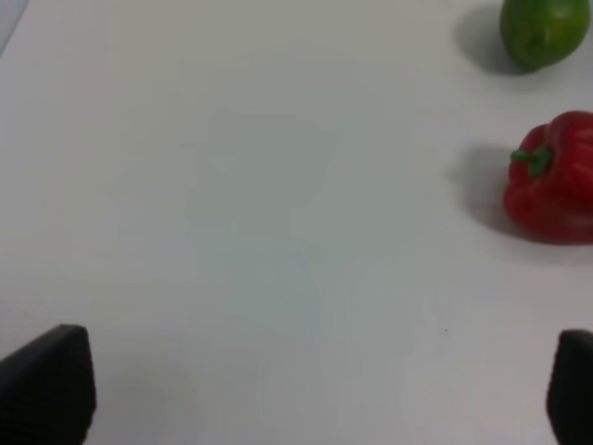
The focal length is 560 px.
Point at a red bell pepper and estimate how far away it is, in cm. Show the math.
Pixel: (548, 195)
Endpoints: (548, 124), (548, 241)
Apparent size = 241 - 124 = 117 px
Physical size ≈ 8.1 cm
Depth = focal length × physical size / apparent size = 560 × 8.1 / 117 = 38.8 cm
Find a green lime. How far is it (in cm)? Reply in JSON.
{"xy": [542, 31], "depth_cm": 41.9}
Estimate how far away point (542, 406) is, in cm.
35.0
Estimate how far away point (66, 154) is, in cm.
45.0
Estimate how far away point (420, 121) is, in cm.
46.7
